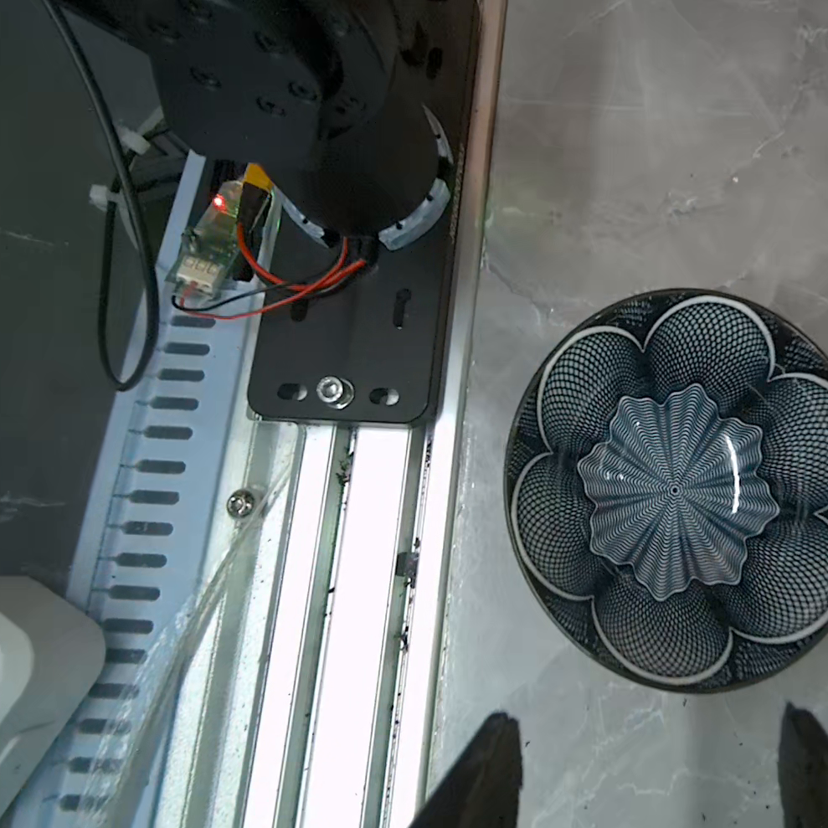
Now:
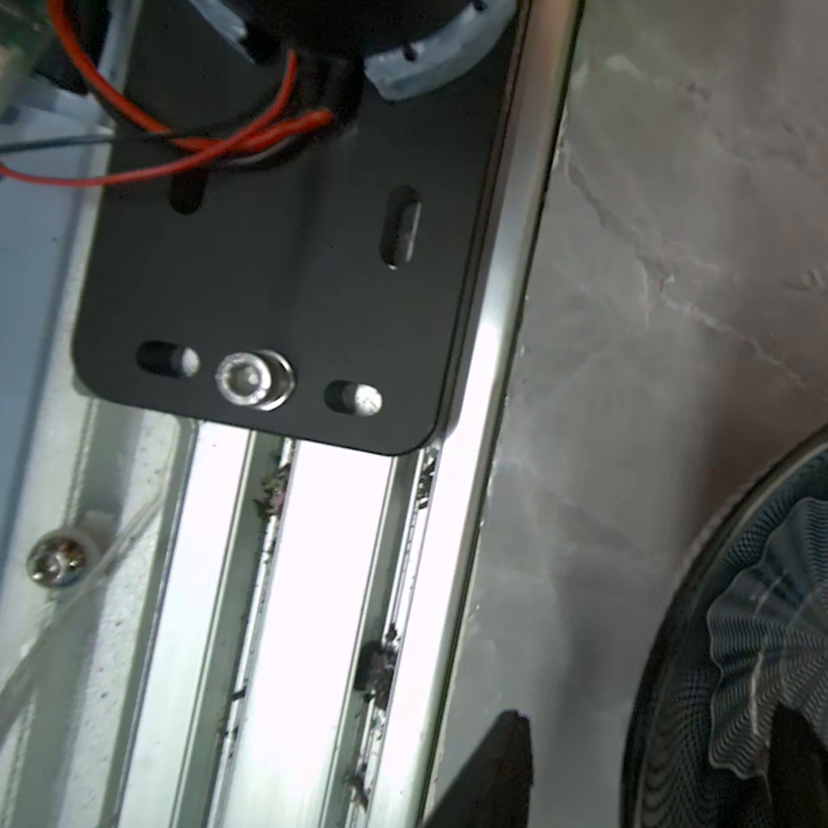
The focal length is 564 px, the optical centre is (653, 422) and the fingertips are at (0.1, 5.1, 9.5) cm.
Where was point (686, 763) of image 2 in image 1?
[579, 550]
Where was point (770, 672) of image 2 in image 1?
[632, 509]
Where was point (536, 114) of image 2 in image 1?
[470, 243]
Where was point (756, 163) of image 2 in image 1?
[592, 243]
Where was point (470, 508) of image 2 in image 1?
[453, 456]
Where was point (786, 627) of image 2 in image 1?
[637, 481]
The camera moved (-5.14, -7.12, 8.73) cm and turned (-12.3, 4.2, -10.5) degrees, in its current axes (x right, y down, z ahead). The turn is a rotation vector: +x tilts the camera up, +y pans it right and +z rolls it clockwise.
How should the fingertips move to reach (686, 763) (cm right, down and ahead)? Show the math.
Match in image 1: (579, 550)
Lens distortion: small
Corrected for the turn = (579, 550) rotated by (12.3, -4.2, 10.5) degrees = (528, 409)
Shift in y = 409 - 763 = -354 px
Pixels from centre = 409 - 422 = -13 px
Depth = (focal length * move down - pixels from centre * move ahead) / shift = (564 * (-7.12) - (-13) * 8.73) / (-354) = (-4015.68 - (-113.49)) / (-354) = -3902.19 / (-354) = 11.0 cm
Right of the camera: about 0.6 cm
Down from the camera: about 6.2 cm
Offset = (right, down, depth) - fingertips = (0.6, 6.2, 11.0) - (0.1, 5.1, 9.5) = (0.5, 1.1, 1.5) cm
Between the fingers? maybe
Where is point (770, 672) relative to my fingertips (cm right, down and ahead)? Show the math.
Match in image 1: (632, 509)
Lens distortion: small
Corrected for the turn = (632, 509) rotated by (12.3, -4.2, 10.5) degrees = (586, 379)
Shift in y = 379 - 672 = -293 px
Pixels from centre = 379 - 422 = -43 px
Depth = (focal length * move down - pixels from centre * move ahead) / shift = (564 * (-7.12) - (-43) * 8.73) / (-293) = (-4015.68 - (-375.39)) / (-293) = -3640.29 / (-293) = 12.4 cm
Right of the camera: about 2.6 cm
Down from the camera: about 5.1 cm
Offset = (right, down, depth) - fingertips = (2.6, 5.1, 12.4) - (0.1, 5.1, 9.5) = (2.5, 0.0, 2.9) cm
Between the fingers? no
